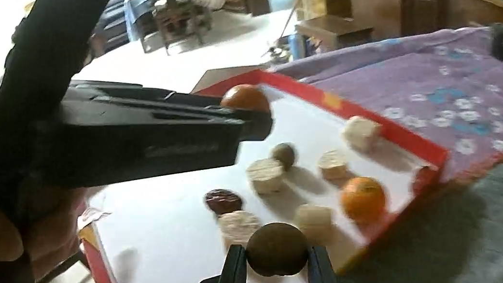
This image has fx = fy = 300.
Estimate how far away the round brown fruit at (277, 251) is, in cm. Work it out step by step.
Physical span ≈ 2.2 cm
Edges: (276, 222), (279, 276)
Apparent span = sqrt((279 - 276)^2 + (276 - 222)^2) = 54 px
Depth = focal length * physical span / apparent span = 300 * 2.2 / 54 = 12.2 cm
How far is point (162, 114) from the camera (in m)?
0.096
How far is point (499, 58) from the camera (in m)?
0.384
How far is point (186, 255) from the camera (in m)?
0.196
